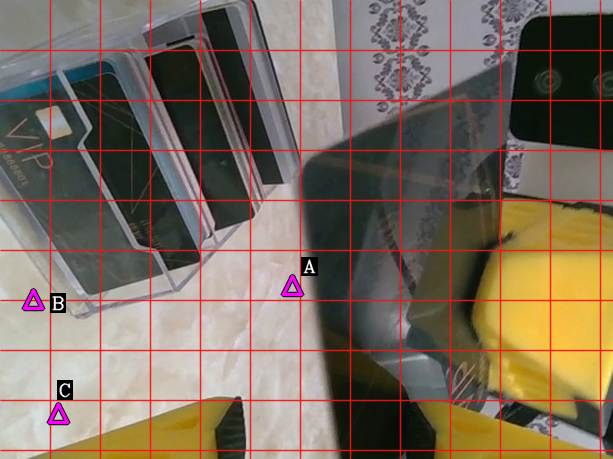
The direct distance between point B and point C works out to 51 mm.
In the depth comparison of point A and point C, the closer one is point C.
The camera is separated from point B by 204 mm.
